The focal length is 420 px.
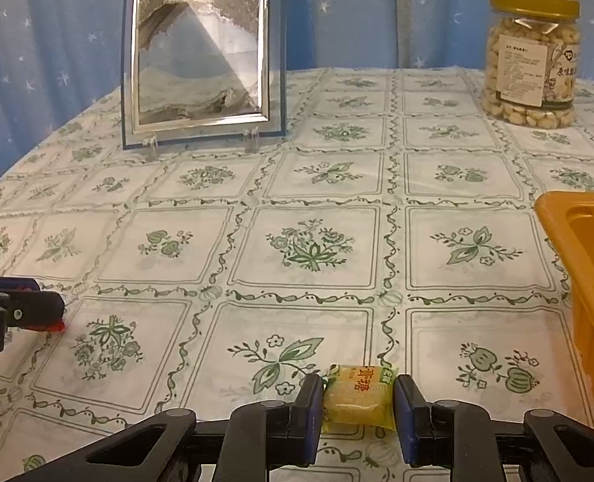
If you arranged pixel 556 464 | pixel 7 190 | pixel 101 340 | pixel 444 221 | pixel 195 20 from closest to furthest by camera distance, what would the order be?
pixel 556 464 → pixel 101 340 → pixel 444 221 → pixel 195 20 → pixel 7 190

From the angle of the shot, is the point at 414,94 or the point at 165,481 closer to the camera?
the point at 165,481

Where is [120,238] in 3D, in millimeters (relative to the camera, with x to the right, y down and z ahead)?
(-130, -4, 298)

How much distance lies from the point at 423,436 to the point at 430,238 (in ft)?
0.579

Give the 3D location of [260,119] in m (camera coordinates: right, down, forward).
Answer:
(-0.034, -0.110, 0.377)

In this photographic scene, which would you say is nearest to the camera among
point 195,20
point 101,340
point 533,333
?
point 533,333

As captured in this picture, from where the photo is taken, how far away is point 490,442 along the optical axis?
2.74 inches

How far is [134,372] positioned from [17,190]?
346mm

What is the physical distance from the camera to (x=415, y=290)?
0.717 ft

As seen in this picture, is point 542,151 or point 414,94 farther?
point 414,94

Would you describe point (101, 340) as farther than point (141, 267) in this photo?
No

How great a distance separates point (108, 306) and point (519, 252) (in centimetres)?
24.8

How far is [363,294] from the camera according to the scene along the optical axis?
0.728 feet

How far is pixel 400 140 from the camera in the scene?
1.197ft

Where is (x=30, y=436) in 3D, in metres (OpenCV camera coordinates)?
(-0.141, 0.093, 0.173)

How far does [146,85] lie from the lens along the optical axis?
15.50 inches

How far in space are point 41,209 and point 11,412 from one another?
234mm

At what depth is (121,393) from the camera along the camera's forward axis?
7.51 inches

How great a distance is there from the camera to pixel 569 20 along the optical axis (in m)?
0.316

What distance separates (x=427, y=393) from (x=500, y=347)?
4.4 centimetres

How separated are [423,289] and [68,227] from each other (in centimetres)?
28.4

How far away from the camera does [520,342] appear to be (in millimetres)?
180

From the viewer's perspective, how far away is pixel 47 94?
0.760 metres
